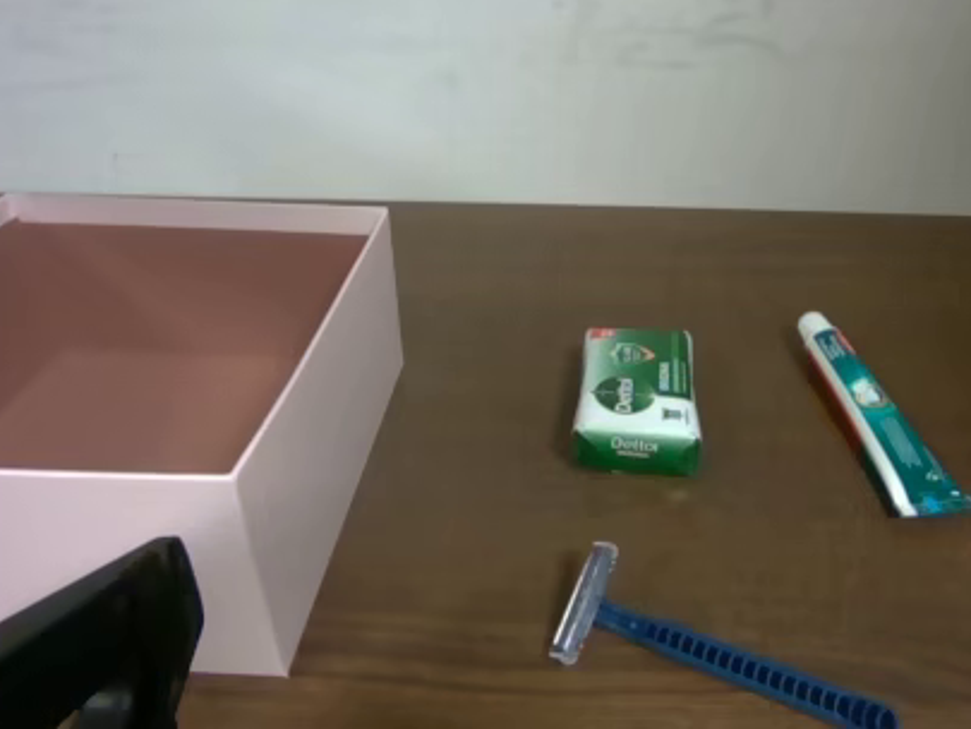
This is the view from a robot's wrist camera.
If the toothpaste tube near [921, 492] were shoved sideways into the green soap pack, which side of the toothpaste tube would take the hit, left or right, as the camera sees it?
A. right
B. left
B. left
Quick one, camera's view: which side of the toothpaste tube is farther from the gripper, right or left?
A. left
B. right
B. right
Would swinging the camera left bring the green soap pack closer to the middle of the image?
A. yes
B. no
B. no
